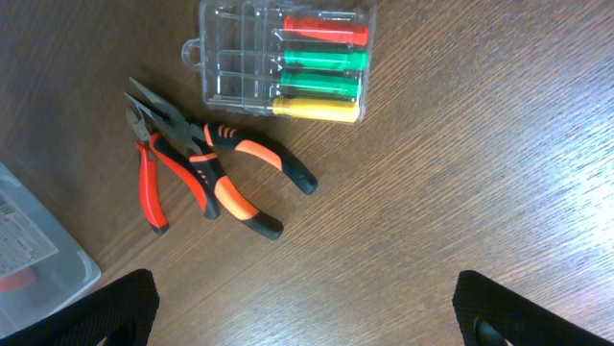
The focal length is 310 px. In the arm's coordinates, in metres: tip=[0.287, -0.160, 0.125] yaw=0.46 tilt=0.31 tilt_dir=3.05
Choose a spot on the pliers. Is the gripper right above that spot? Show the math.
Pliers: pixel (201, 138)
Where the gripper would land: (355, 172)
Gap right in the image ≈ -0.111 m
Gap up in the image ≈ 0.021 m
Image right, in the arm's axes = (cos(yaw), sin(yaw)) = (cos(0.46), sin(0.46)) = (0.896, 0.444)
Image up, in the arm's axes = (-sin(yaw), cos(yaw)) = (-0.444, 0.896)
Move = gap right × image right + gap up × image up = -0.111 × (0.896, 0.444) + 0.021 × (-0.444, 0.896) = (-0.109, -0.030) m
New position = tip + move = (0.287, -0.160) + (-0.109, -0.030) = (0.178, -0.190) m
Length of the move = √((-0.109)² + (-0.030)²) = 0.113 m
Lined up (within 0.02 m)? 0.113 ≥ 0.02, so no
